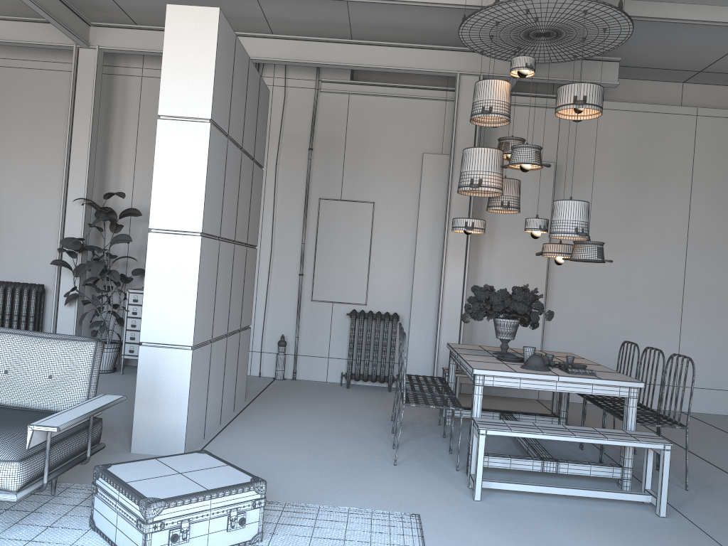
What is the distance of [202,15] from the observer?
14.9ft

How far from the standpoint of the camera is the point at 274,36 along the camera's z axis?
7.48 m

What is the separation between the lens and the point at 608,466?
457cm

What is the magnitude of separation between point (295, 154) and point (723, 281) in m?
5.69

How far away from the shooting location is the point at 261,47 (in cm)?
753

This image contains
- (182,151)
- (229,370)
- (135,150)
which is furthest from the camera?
(135,150)

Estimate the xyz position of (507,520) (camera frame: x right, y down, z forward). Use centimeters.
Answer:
(87, 149, 380)

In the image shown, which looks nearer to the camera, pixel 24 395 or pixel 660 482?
pixel 24 395

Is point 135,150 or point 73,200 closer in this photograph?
point 73,200

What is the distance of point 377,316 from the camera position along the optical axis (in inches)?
307

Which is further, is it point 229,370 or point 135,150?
point 135,150

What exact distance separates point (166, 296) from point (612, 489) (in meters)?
3.51

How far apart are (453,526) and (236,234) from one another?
3.12m

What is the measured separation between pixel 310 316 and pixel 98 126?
3.71 meters

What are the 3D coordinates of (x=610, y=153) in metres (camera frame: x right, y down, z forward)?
(3.14, -1.53, 8.05)

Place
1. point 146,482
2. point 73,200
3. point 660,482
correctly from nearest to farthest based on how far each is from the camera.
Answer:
1. point 146,482
2. point 660,482
3. point 73,200

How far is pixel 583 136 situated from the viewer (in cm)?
805

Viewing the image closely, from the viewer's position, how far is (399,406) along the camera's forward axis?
204 inches

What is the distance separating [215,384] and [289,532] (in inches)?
82.9

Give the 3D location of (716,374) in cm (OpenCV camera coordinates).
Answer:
(446, 128, 799)

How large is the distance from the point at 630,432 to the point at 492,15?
3486 millimetres

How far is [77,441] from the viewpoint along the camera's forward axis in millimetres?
3370

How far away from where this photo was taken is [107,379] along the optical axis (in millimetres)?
7169
